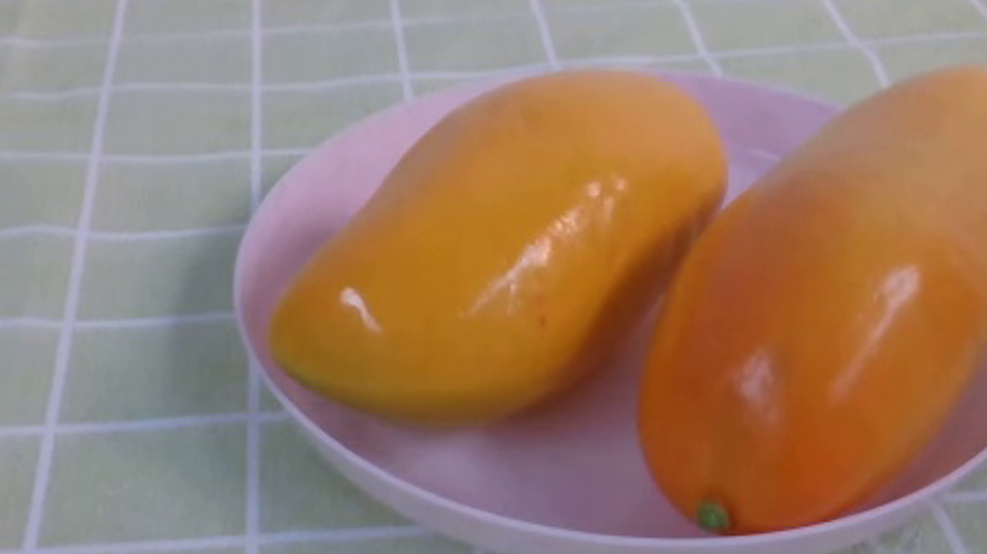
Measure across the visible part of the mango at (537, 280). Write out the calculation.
Real span ≈ 6.2 cm
Opposite edges: (404, 157), (613, 349)
Span in the image = sqrt((613 - 404)^2 + (349 - 157)^2) = 284 px
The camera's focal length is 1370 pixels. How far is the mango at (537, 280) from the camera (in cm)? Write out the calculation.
Depth = focal length * real span / span in the image = 1370 * 6.2 / 284 = 29.9 cm
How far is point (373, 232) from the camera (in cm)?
28.4
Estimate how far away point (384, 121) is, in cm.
36.7
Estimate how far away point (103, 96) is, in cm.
42.8
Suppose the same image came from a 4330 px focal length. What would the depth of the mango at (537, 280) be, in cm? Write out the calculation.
Depth = focal length * real span / span in the image = 4330 * 6.2 / 284 = 94.5 cm
